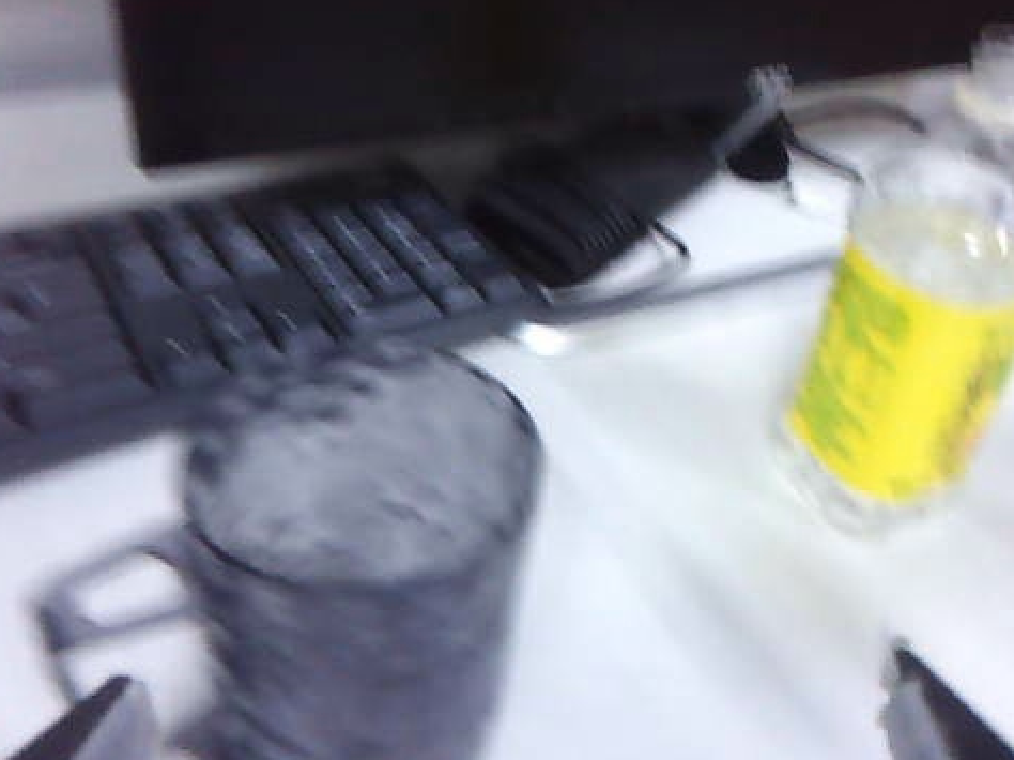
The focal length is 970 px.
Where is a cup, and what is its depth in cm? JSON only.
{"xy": [343, 549], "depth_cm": 27.6}
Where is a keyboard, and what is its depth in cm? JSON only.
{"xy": [67, 339], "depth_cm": 33.8}
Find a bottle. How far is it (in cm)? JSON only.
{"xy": [953, 260], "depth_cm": 29.2}
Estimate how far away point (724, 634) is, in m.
0.300
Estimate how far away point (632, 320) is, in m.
0.432
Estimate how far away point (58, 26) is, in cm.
37.8
